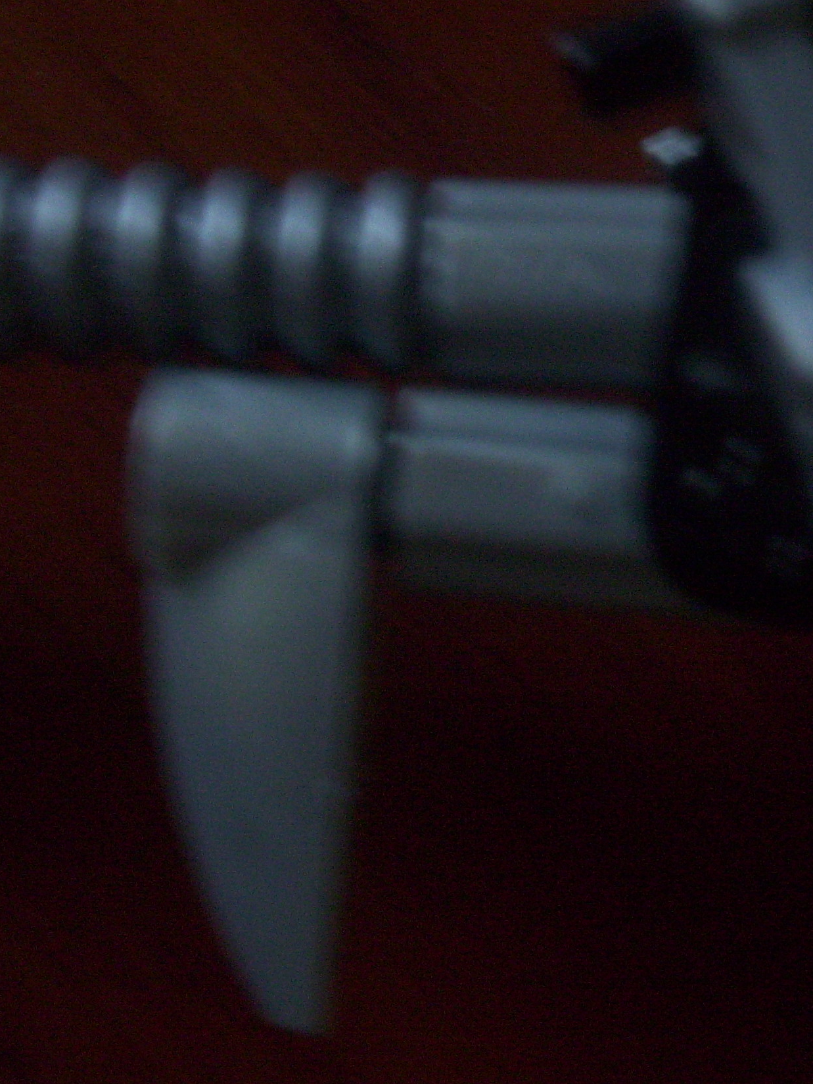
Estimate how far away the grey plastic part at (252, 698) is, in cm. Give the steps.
Opposite edges: (327, 381), (273, 1023)
Physical size ≈ 2.2 cm
Apparent size = √((327 − 273)² + (1023 − 381)²) = 644 px
Focal length ≈ 2130 px
Distance from the camera = focal length × physical size ÷ apparent size = 2130 × 2.2 ÷ 644 = 7.3 cm
